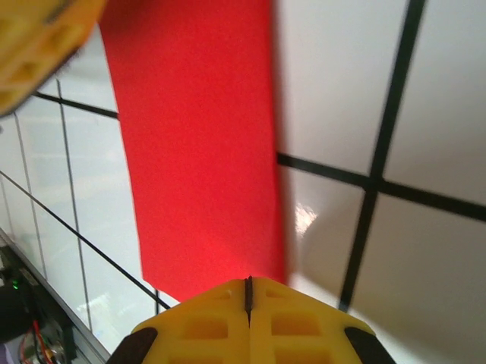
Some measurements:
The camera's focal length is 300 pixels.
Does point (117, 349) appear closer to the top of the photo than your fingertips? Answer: no
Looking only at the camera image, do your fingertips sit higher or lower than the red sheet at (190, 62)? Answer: lower
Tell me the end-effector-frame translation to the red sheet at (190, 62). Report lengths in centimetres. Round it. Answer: left: 2 cm / up: 6 cm / forward: 5 cm
